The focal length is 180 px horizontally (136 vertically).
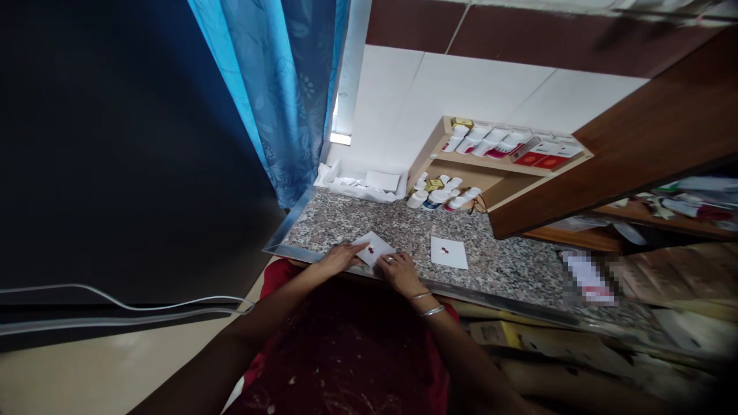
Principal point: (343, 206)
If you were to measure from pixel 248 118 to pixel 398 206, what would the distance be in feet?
1.85

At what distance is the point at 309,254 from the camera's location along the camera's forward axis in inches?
18.74

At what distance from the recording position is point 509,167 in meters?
0.46

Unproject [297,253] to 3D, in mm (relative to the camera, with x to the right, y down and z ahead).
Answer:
(-120, 164, 475)

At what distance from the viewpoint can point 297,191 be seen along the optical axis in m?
0.79

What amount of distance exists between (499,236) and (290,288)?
60.7 centimetres

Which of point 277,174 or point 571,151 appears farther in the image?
point 277,174

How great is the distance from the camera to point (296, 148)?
628 millimetres

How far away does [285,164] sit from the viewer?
2.099 ft

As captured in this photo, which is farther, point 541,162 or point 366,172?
point 366,172

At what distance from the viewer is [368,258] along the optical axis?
1.535 ft

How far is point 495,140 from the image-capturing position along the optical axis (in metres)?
0.41

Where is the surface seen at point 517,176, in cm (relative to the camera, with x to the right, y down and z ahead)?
(53.9, -12.2, 56.5)

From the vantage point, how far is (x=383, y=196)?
593mm

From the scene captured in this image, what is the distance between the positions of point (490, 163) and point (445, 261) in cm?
35.7

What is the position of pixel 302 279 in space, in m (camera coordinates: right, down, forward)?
(-0.082, 0.197, 0.366)

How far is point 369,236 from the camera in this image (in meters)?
0.51

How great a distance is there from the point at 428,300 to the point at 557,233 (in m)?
0.47

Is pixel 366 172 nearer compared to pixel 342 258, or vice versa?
pixel 342 258

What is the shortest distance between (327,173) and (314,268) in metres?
0.39

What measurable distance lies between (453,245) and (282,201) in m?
0.69
